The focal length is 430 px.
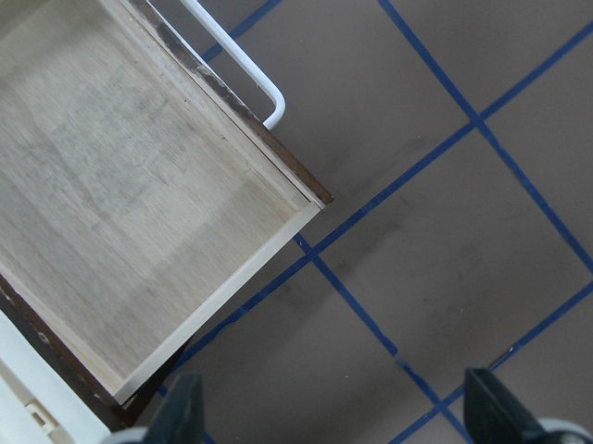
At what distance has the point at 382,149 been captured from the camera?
1.555 ft

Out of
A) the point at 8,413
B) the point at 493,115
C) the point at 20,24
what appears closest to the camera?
the point at 8,413

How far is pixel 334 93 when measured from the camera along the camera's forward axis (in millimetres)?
469

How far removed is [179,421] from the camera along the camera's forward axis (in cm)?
11.7

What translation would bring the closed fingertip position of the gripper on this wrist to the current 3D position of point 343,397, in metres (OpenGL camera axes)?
(0.041, -0.145, -0.341)

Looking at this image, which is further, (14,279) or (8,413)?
(14,279)

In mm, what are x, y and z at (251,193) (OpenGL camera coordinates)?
(-40, 26, -373)

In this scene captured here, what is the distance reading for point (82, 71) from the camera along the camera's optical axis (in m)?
0.356

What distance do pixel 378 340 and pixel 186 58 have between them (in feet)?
1.175

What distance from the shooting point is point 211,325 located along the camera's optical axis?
0.494 meters

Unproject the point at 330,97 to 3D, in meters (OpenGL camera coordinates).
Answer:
(0.035, 0.138, -0.469)

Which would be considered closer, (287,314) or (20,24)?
(20,24)

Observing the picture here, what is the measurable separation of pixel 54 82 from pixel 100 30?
0.058 meters

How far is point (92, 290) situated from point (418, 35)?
0.411 m

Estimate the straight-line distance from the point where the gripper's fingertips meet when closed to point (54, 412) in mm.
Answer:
229

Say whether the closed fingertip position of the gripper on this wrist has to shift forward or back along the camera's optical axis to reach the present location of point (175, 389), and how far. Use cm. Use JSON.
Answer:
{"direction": "back", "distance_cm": 2.9}

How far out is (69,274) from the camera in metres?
0.358

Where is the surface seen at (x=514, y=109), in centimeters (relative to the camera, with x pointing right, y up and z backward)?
(23.7, 12.5, -46.9)

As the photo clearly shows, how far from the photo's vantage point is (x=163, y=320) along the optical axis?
1.196 ft

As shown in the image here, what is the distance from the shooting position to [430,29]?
46.2 centimetres

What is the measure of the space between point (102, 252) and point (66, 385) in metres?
0.112

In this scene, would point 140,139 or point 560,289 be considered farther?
point 560,289

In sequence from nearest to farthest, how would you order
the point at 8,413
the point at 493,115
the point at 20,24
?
the point at 8,413 → the point at 20,24 → the point at 493,115

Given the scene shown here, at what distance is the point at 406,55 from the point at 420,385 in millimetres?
373

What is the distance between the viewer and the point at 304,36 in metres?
0.464

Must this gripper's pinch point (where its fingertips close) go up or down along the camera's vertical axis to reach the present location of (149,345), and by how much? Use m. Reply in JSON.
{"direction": "down", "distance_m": 0.046}

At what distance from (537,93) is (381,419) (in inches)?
16.06
